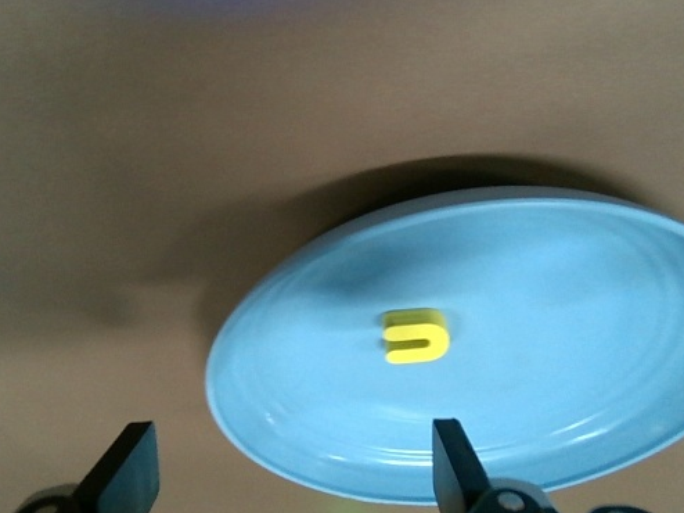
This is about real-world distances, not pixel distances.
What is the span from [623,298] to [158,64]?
0.175 meters

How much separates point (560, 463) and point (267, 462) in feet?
0.448

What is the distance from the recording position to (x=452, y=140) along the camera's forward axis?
15.4cm

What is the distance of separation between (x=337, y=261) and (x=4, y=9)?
0.373 ft

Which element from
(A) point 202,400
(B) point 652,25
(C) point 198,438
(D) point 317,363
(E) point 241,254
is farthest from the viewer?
(C) point 198,438

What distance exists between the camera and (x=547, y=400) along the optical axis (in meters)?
0.241

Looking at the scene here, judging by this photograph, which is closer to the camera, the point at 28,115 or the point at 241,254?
the point at 28,115

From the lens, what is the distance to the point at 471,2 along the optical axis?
0.415ft

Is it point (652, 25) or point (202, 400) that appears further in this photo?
point (202, 400)

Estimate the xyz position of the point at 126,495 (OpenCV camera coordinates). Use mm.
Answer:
(-52, 58, 129)

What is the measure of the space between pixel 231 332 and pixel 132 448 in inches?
1.93

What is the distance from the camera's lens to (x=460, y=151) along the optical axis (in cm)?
15.6

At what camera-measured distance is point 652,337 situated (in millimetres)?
211

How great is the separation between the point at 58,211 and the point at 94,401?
0.118 metres

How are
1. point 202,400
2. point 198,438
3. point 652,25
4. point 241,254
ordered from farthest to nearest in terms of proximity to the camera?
point 198,438 → point 202,400 → point 241,254 → point 652,25

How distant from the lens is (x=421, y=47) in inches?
5.29

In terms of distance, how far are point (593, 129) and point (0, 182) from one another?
17.7 centimetres

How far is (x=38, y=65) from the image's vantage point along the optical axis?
0.135 meters

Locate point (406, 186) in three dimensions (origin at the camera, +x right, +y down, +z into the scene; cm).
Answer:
(2.0, -2.2, 16.5)

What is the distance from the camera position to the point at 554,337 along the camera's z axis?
0.699ft

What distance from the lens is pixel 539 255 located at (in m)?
0.181

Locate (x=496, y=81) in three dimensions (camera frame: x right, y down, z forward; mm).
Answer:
(41, -47, 141)

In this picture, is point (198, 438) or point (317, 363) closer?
point (317, 363)
